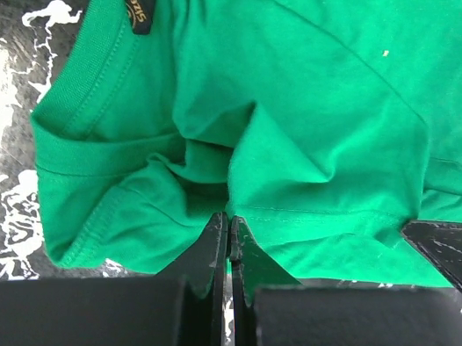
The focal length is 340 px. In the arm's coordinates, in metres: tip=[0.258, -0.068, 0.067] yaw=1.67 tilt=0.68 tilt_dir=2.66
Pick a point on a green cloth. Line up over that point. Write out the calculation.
Green cloth: at (330, 104)
Where the gripper would land: (199, 191)
Gap right in the image ~ 0.085 m
Gap up in the image ~ 0.044 m
Image right, in the arm's axes = (cos(yaw), sin(yaw)) = (cos(1.67), sin(1.67)) = (-0.099, 0.995)
Image up, in the arm's axes = (-sin(yaw), cos(yaw)) = (-0.995, -0.099)
Move = gap right * image right + gap up * image up = 0.085 * (-0.099, 0.995) + 0.044 * (-0.995, -0.099) = (-0.052, 0.080) m
New position = tip + move = (0.258, -0.068) + (-0.052, 0.080) = (0.206, 0.012) m
Length of the move = sqrt((-0.052)**2 + 0.080**2) = 0.095 m
Already lined up (within 0.02 m)? 0.095 >= 0.02, so no
